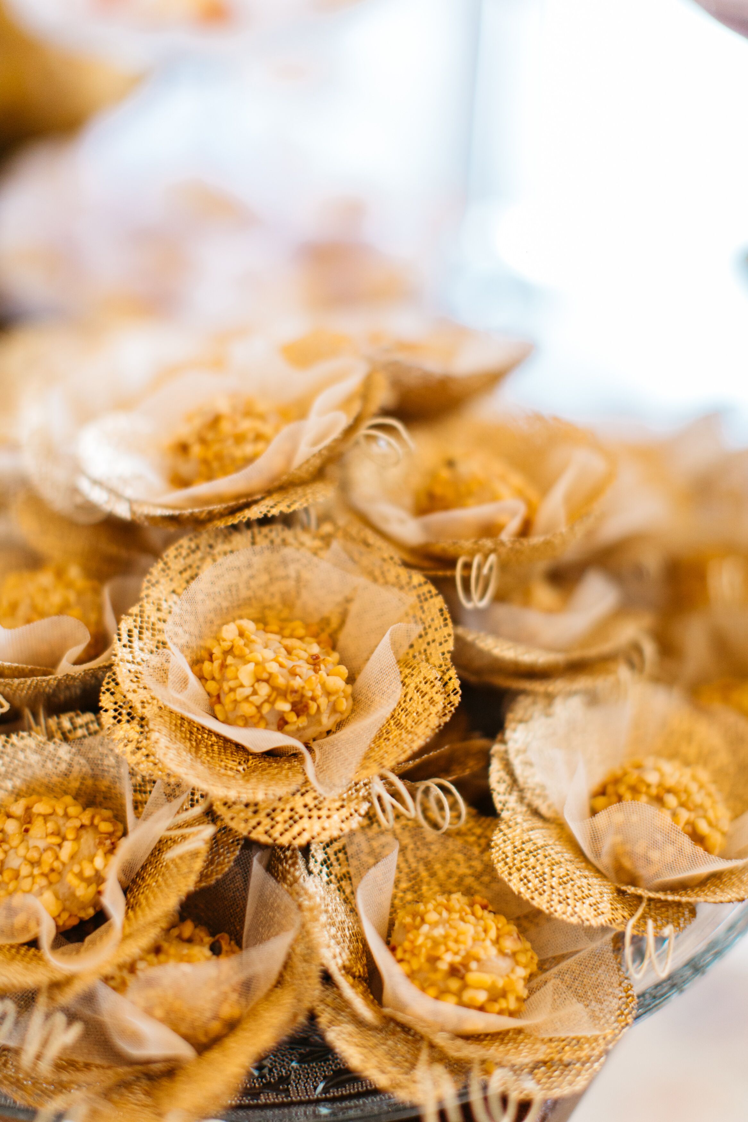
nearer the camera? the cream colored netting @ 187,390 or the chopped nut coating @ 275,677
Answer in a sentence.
The cream colored netting @ 187,390 and the chopped nut coating @ 275,677 differ in depth, and the closer of them is the chopped nut coating.
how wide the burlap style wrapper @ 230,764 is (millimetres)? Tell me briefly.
The burlap style wrapper @ 230,764 is approximately 65 mm in width.
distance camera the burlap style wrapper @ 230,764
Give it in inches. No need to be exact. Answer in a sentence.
The burlap style wrapper @ 230,764 lies at roughly 7 in from the camera.
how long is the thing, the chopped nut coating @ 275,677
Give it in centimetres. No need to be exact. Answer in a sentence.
Based on the photo, the length of the chopped nut coating @ 275,677 is estimated at 3 cm.
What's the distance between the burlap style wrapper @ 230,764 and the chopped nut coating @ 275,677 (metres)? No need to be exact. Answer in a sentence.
Between the burlap style wrapper @ 230,764 and the chopped nut coating @ 275,677, the distance is 0.02 m.
